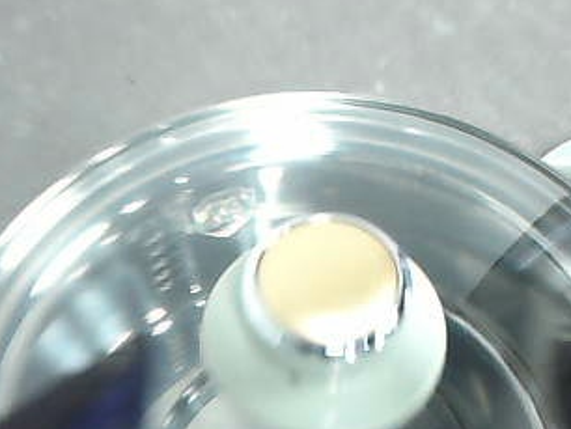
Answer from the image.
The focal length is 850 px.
> So is the knob @ x=325, y=325 further from the camera than 4 in, would you say? Return JSON.
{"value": true}
> Which lies at a shorter distance from the camera: the spot at x=252, y=413 or the lid @ x=118, y=299? Return JSON.
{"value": "spot at x=252, y=413"}
> Where along the depth axis is the spot at x=411, y=366, counting from the camera, in inches? Roughly is fine. Return JSON.
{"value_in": 9}
> The spot at x=286, y=247 nearer to the lens than the spot at x=224, y=222? Return JSON.
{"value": true}
> Tell me the distance from the viewpoint to the spot at x=129, y=213. Use inches. Roughly is fine. Return JSON.
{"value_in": 12}
